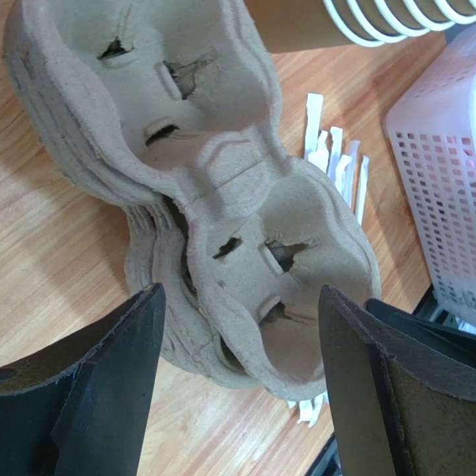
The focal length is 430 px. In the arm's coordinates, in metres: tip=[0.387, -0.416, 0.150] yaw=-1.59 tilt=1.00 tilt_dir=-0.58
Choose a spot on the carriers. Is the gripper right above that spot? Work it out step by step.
Carriers: pixel (212, 168)
Where the gripper would land: (153, 273)
Offset right in the image ≈ 0.015 m
Offset up in the image ≈ 0.047 m
Image right, in the arm's axes = (cos(yaw), sin(yaw)) = (cos(-1.59), sin(-1.59)) = (-0.019, -1.000)
Image up, in the arm's axes = (-sin(yaw), cos(yaw)) = (1.000, -0.019)
Move = offset right × image right + offset up × image up = 0.015 × (-0.019, -1.000) + 0.047 × (1.000, -0.019) = (0.047, -0.016) m
Goal = tip + move = (0.387, -0.416) + (0.047, -0.016) = (0.434, -0.432) m
Distance to move = √(0.047² + (-0.016)²) = 0.050 m
Lined up (within 0.02 m)? 0.050 ≥ 0.02, so no
